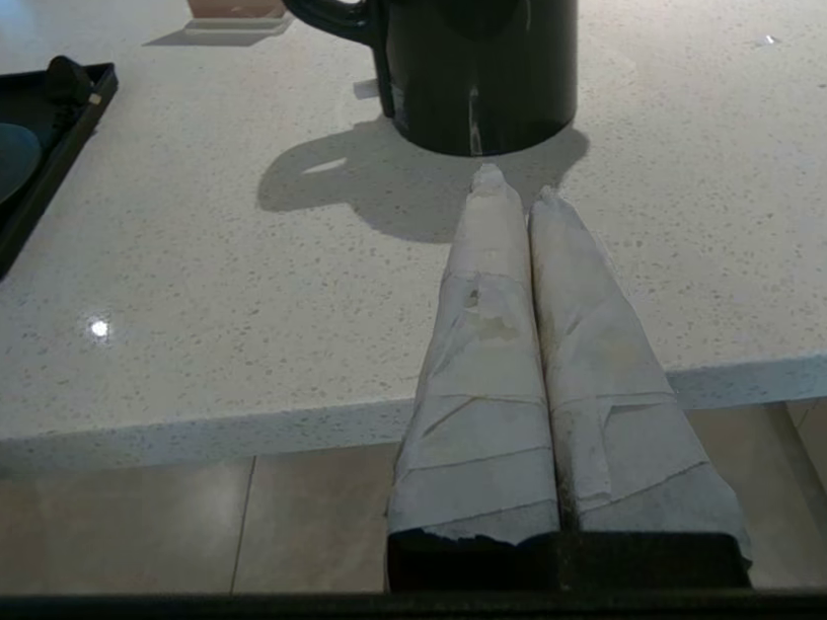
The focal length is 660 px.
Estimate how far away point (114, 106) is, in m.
0.529
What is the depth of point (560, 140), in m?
0.452
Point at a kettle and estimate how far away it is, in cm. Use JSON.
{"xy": [466, 12], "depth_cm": 37.7}
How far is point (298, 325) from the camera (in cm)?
34.9
